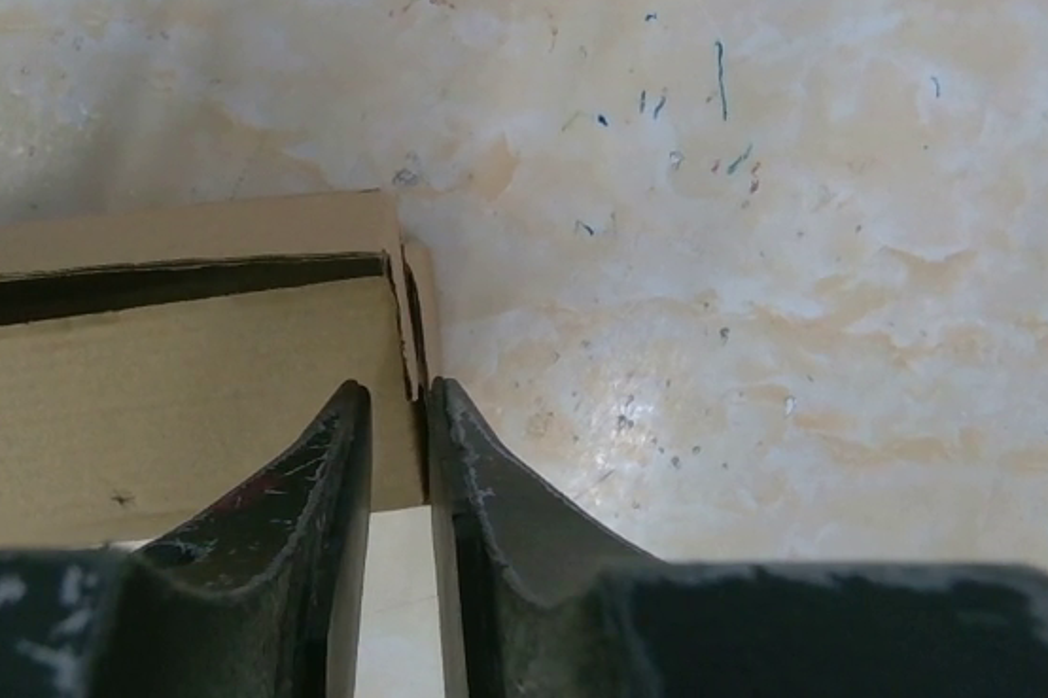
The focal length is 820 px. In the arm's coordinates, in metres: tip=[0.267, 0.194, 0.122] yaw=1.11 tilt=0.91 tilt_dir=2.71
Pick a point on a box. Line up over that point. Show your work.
Box: at (6, 386)
Where the gripper would land: (406, 386)
Error right in the picture ≈ -0.085 m
Error up in the picture ≈ -0.001 m
Picture right, in the arm's axes = (cos(yaw), sin(yaw)) = (cos(1.11), sin(1.11)) = (0.445, 0.896)
Picture up, in the arm's axes = (-sin(yaw), cos(yaw)) = (-0.896, 0.445)
Move = error right × picture right + error up × picture up = -0.085 × (0.445, 0.896) + (-0.001) × (-0.896, 0.445) = (-0.037, -0.077) m
Goal = tip + move = (0.267, 0.194) + (-0.037, -0.077) = (0.230, 0.117) m
Distance to move = √((-0.037)² + (-0.077)²) = 0.085 m
Lined up before the move (within 0.02 m)? 0.085 ≥ 0.02, so no
